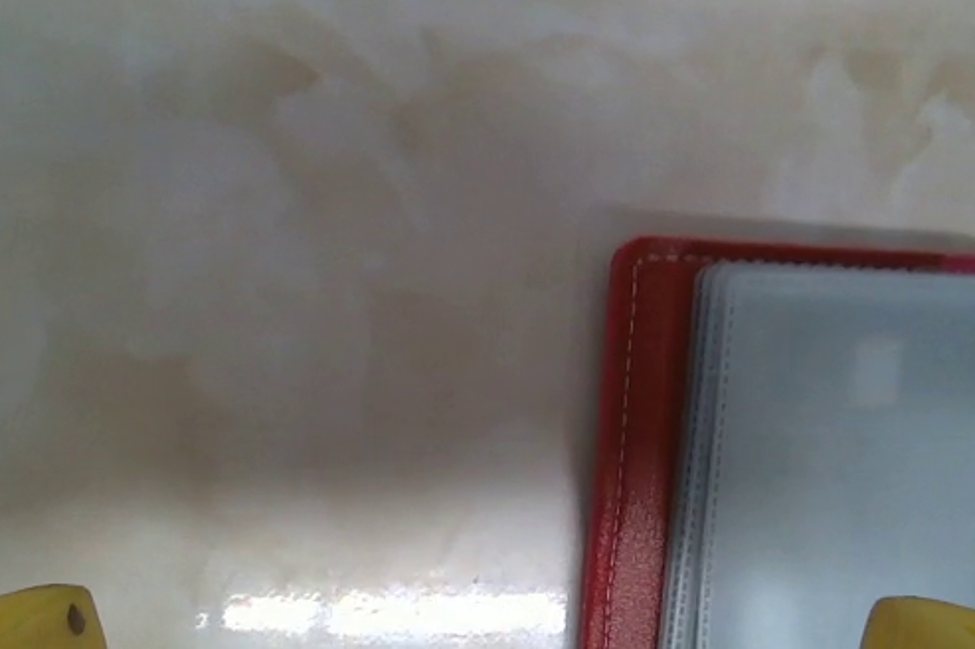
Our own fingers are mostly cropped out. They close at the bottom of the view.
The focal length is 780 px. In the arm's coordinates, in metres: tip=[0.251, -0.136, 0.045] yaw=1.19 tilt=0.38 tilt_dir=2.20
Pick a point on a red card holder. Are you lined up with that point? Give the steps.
Red card holder: pixel (653, 270)
Going straight down, the gripper lands at: (437, 529)
Error right in the image ≈ 0.035 m
Error up in the image ≈ 0.042 m
Image right, in the arm's axes = (cos(yaw), sin(yaw)) = (cos(1.19), sin(1.19)) = (0.372, 0.928)
Image up, in the arm's axes = (-sin(yaw), cos(yaw)) = (-0.928, 0.372)
Move = error right × image right + error up × image up = 0.035 × (0.372, 0.928) + 0.042 × (-0.928, 0.372) = (-0.026, 0.048) m
Target = tip + move = (0.251, -0.136) + (-0.026, 0.048) = (0.225, -0.088) m
Distance to move = √((-0.026)² + 0.048²) = 0.055 m
Lined up (within 0.02 m)? 0.055 ≥ 0.02, so no
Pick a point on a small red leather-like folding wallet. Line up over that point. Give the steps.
Small red leather-like folding wallet: pixel (790, 384)
Going straight down, the gripper lands at: (437, 529)
Error right in the image ≈ 0.054 m
Error up in the image ≈ 0.025 m
Image right, in the arm's axes = (cos(yaw), sin(yaw)) = (cos(1.19), sin(1.19)) = (0.372, 0.928)
Image up, in the arm's axes = (-sin(yaw), cos(yaw)) = (-0.928, 0.372)
Move = error right × image right + error up × image up = 0.054 × (0.372, 0.928) + 0.025 × (-0.928, 0.372) = (-0.003, 0.059) m
Target = tip + move = (0.251, -0.136) + (-0.003, 0.059) = (0.248, -0.077) m
Distance to move = √((-0.003)² + 0.059²) = 0.059 m
Lined up before moving (within 0.02 m)? 0.059 ≥ 0.02, so no
